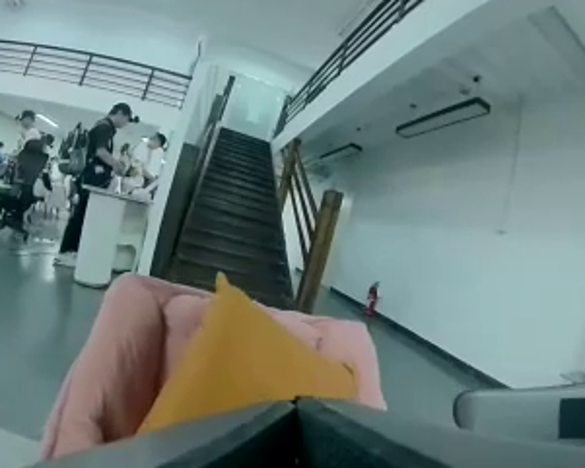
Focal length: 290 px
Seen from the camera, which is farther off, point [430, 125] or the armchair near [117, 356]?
Point [430, 125].
